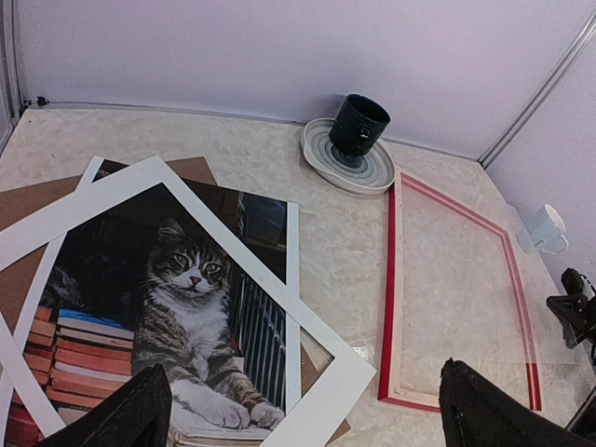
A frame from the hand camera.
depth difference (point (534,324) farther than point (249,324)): 18.5 centimeters
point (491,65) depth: 62.1 centimeters
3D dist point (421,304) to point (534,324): 31.3 centimeters
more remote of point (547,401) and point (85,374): point (547,401)
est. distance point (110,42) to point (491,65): 78.3 centimeters
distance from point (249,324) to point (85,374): 17.7 centimeters
